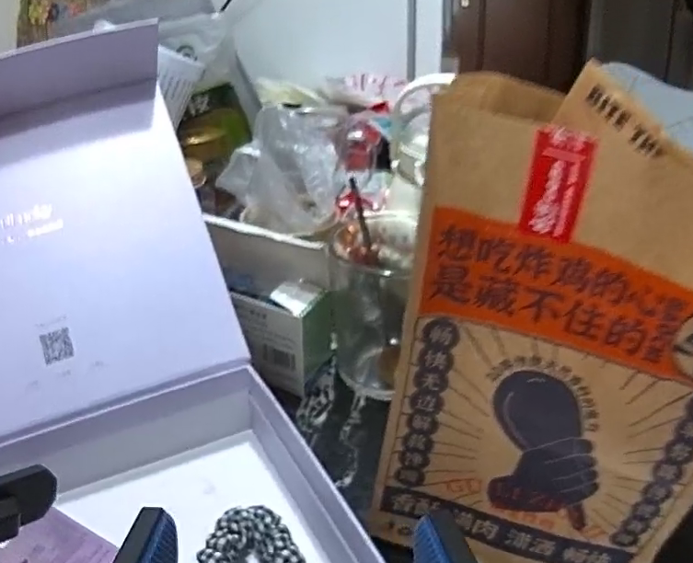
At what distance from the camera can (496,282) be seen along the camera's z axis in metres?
0.203

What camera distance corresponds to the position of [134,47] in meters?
0.350

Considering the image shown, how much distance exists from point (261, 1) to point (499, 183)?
0.827 metres

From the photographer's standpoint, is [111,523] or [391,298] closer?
[111,523]

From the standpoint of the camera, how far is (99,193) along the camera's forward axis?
0.341 metres

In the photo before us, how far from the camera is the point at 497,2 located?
3.270m

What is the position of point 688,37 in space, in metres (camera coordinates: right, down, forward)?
(1.669, -1.252, 2.223)

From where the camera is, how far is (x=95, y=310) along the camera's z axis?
0.316 metres

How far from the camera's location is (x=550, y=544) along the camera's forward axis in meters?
0.248

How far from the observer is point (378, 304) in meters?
0.402

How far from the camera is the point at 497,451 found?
0.238 m

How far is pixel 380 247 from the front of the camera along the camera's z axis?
42.3cm

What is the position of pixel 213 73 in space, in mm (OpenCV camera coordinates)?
(-126, -211, 529)

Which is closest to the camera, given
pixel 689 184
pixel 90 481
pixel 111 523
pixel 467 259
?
pixel 689 184

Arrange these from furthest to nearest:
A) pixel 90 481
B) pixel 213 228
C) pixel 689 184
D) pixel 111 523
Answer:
pixel 213 228 → pixel 90 481 → pixel 111 523 → pixel 689 184

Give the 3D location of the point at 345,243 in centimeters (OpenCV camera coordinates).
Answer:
(0.0, -2.6, 38.8)

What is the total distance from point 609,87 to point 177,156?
276 mm

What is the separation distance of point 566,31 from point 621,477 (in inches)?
148.50

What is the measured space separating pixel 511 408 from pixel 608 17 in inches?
140.89

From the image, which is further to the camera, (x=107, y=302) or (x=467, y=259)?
(x=107, y=302)

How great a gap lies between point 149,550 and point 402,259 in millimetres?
355

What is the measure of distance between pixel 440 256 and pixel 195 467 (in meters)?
0.222
